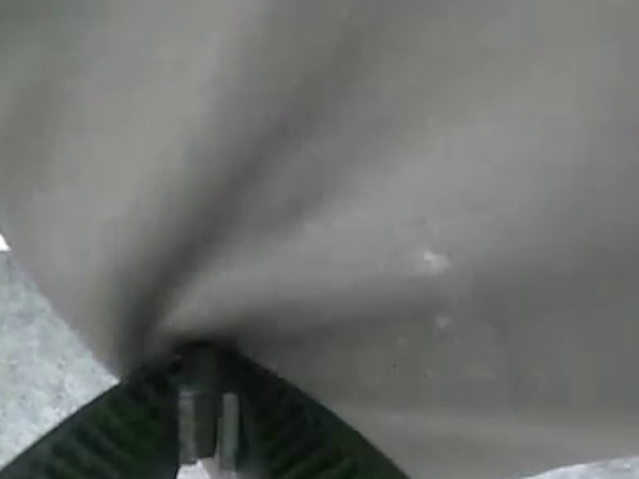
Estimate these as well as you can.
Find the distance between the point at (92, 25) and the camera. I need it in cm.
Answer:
Looks like 10.5 centimetres.
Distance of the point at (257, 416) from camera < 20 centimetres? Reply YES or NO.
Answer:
YES
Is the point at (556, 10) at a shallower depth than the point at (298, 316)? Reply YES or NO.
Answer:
YES
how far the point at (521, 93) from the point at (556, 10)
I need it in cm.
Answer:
That's roughly 1.2 centimetres.
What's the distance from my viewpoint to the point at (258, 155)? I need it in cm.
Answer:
Roughly 11.6 centimetres from the viewpoint.
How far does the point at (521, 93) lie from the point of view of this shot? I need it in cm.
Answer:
11.4 centimetres from the camera.
